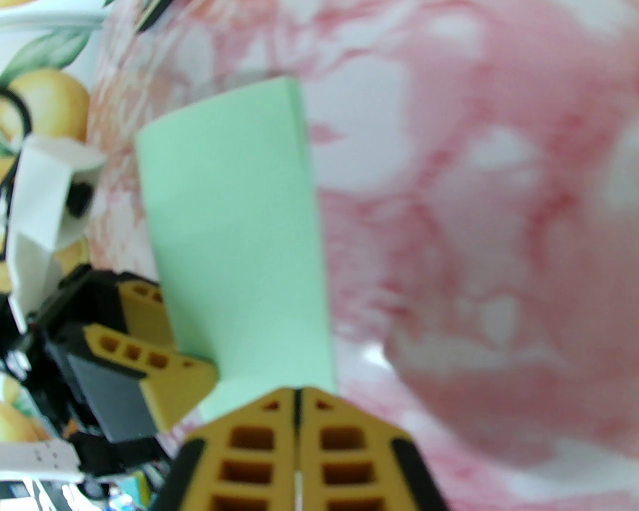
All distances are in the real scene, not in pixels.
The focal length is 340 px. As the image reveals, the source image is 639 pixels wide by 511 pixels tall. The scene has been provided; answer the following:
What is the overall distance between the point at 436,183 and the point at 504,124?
0.03 meters

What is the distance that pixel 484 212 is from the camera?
72 millimetres

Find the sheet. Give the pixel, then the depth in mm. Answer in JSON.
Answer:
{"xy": [234, 224], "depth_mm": 129}

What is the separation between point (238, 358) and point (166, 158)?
9.5cm

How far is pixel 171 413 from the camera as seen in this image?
0.12 m

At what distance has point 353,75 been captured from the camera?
0.308 feet

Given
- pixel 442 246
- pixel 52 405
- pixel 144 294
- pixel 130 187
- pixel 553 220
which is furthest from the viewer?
pixel 130 187

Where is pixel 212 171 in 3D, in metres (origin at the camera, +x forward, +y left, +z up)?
(0.130, 0.036, 0.029)

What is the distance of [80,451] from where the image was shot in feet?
1.01

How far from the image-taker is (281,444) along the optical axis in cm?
6.2

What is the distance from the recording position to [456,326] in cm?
8.1

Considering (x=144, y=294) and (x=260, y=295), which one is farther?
(x=144, y=294)

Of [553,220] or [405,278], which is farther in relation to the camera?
[405,278]

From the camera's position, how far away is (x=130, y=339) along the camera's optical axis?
0.427 ft

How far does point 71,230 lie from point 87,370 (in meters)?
0.06

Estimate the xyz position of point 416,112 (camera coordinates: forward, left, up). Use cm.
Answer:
(8.1, -3.1, 3.5)

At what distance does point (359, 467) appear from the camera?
0.190 ft
